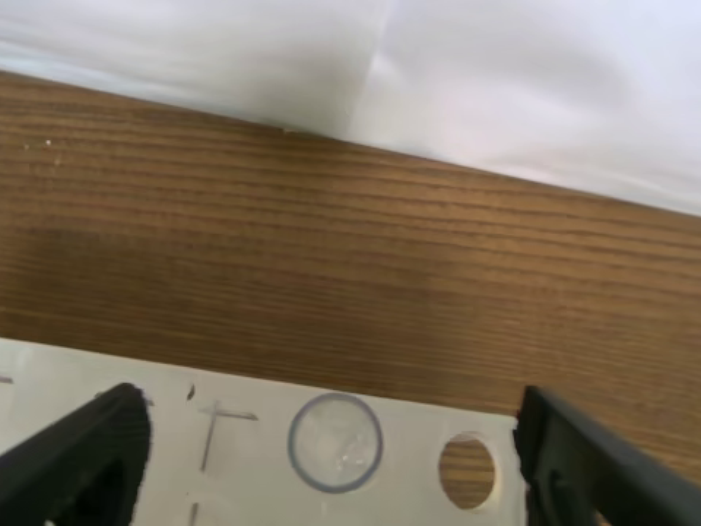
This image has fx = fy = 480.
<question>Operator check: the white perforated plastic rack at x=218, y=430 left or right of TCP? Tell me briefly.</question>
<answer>I'd say left.</answer>
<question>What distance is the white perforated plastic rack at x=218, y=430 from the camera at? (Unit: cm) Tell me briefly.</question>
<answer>The white perforated plastic rack at x=218, y=430 sits about 19.8 centimetres away.</answer>
